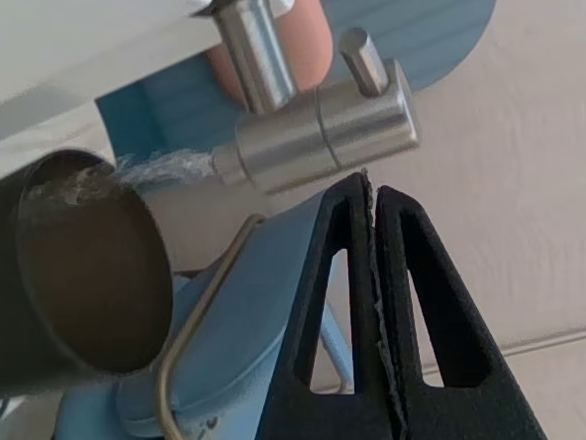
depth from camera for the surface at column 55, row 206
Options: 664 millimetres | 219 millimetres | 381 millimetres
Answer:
219 millimetres
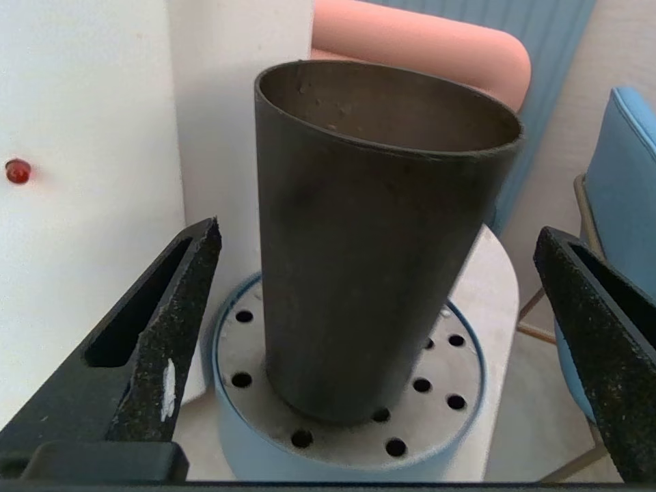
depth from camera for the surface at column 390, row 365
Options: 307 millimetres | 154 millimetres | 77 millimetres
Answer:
154 millimetres
